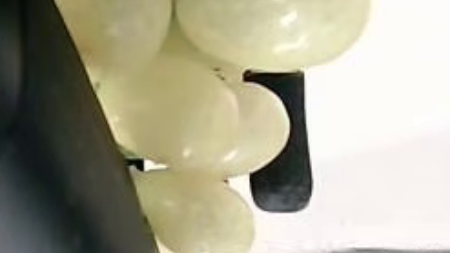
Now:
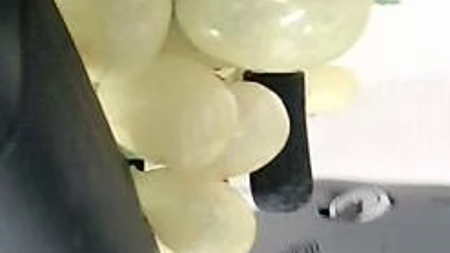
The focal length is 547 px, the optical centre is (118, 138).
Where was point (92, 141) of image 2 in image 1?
on the gripper
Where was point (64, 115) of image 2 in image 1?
on the gripper
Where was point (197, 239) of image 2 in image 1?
moved
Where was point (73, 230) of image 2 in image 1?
on the gripper
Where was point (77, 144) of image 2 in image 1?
on the gripper
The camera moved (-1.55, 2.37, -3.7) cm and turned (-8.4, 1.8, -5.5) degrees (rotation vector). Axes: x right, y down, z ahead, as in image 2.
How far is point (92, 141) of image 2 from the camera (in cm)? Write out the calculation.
In image 1: it moves with the camera, so can't triangulate
Estimated depth ≈ 7.0 cm
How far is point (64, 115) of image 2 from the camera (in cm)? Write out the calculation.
In image 1: it moves with the camera, so can't triangulate
Estimated depth ≈ 6.4 cm
